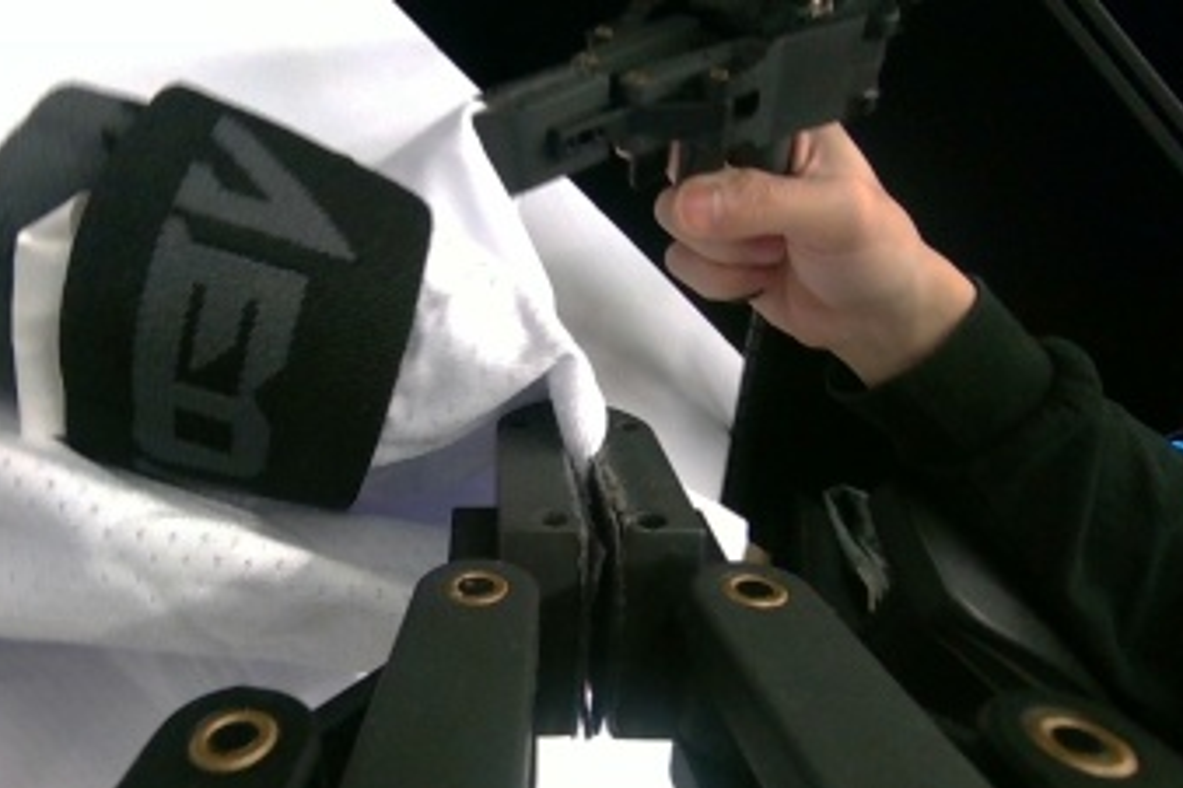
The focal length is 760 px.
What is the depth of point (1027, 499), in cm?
31.8
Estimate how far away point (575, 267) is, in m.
0.363
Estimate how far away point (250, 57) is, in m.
0.276
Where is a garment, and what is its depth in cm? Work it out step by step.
Position in the image: (1104, 516)
Endpoints: (1021, 595), (1173, 450)
Size in the image = sqrt((1173 - 1021)^2 + (595 - 450)^2) = 210 px
Actual size: about 8.7 cm
Distance from the camera = focal length * actual size / size in the image = 760 * 8.7 / 210 = 31.5 cm
